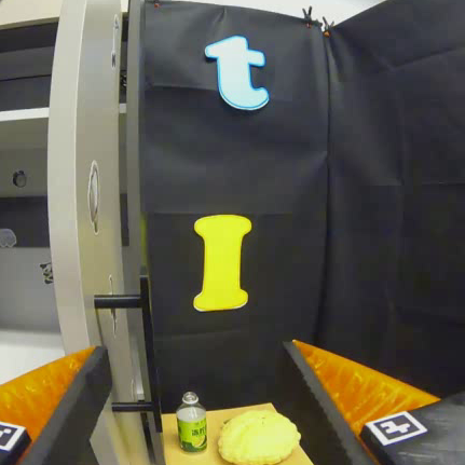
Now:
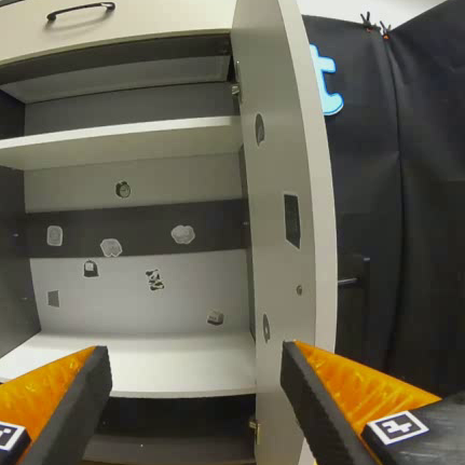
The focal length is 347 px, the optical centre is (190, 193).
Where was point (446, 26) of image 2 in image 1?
[390, 23]
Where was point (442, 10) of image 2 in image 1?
[389, 6]
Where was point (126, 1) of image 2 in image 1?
out of view
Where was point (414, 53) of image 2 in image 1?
[354, 50]
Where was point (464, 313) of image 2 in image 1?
[389, 324]
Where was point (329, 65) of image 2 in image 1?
[258, 58]
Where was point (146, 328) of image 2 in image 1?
[39, 322]
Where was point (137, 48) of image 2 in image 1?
[21, 34]
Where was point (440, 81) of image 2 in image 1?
[377, 80]
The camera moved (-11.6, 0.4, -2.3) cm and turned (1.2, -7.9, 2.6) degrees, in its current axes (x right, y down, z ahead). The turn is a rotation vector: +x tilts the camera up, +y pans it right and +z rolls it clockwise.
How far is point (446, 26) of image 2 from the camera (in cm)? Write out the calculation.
In image 1: (390, 23)
Lens distortion: too large to triangulate
Estimated depth ≈ 68.9 cm
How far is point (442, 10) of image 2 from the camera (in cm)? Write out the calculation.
In image 1: (389, 6)
Lens distortion: too large to triangulate
Estimated depth ≈ 68.2 cm
